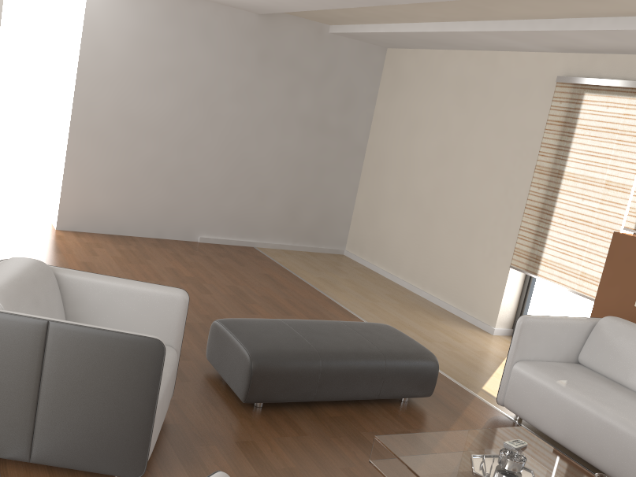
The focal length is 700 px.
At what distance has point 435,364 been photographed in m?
4.28

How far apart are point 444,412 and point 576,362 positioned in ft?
3.39

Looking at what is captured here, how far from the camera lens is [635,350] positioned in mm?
4324

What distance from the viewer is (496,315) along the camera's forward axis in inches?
248

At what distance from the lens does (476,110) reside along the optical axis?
6.76 meters

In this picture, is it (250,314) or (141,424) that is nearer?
(141,424)

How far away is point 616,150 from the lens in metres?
5.34

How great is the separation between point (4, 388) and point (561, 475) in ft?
7.77

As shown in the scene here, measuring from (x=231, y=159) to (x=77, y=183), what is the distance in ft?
5.36

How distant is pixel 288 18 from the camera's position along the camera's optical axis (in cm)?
751

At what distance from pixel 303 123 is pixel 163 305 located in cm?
481

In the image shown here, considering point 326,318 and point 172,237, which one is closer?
point 326,318

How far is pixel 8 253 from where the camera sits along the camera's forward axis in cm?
580

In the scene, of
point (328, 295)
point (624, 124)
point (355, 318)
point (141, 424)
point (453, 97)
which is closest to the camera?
point (141, 424)

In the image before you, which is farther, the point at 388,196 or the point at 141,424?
the point at 388,196

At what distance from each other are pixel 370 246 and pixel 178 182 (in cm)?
232

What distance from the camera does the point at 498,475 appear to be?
9.72 feet

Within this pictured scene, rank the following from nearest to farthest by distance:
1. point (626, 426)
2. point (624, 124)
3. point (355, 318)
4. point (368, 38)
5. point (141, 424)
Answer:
point (141, 424), point (626, 426), point (624, 124), point (355, 318), point (368, 38)

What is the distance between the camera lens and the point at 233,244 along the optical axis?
7.86 metres

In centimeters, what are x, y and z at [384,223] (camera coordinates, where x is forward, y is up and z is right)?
(793, 17, 75)

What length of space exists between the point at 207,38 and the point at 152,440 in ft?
17.0

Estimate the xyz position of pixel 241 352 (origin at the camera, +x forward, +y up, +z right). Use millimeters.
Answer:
(3785, -617, -415)

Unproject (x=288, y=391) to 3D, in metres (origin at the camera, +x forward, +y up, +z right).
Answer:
(3.80, -0.83, -0.16)
